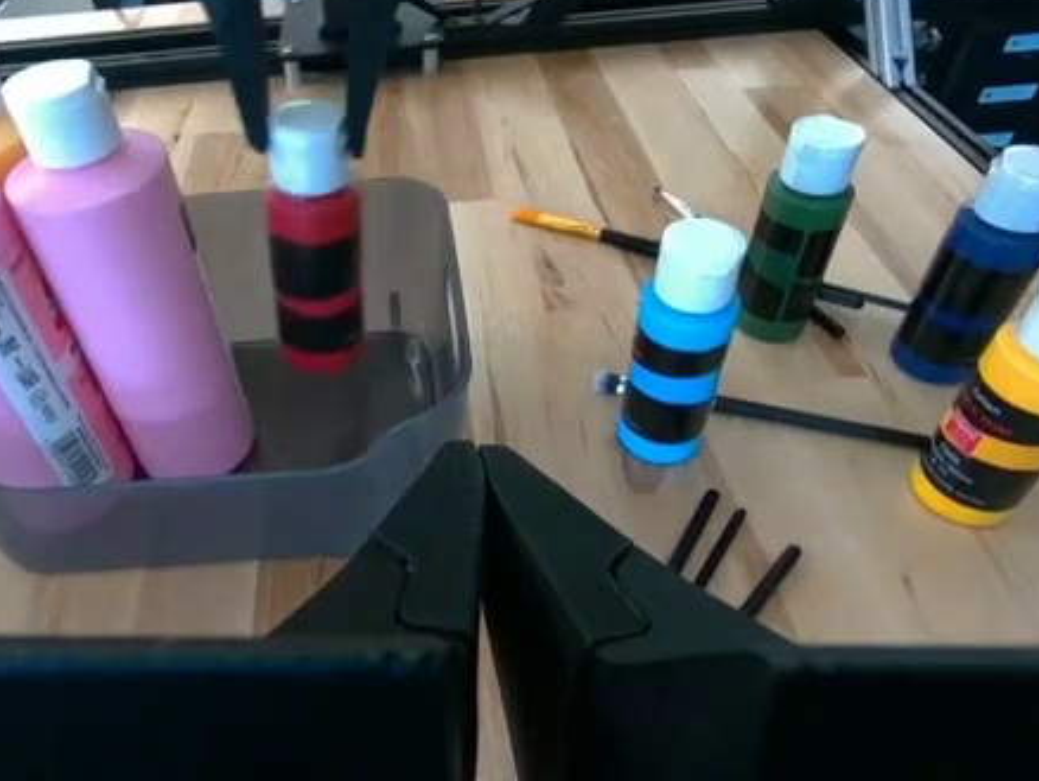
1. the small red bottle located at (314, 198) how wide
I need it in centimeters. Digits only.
3.0
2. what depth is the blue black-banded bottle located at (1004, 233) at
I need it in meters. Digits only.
0.279
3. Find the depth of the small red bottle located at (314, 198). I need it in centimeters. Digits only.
24.9
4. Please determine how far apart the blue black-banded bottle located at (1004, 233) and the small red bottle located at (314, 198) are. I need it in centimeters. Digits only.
25.1
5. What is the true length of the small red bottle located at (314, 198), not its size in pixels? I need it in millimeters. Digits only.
100
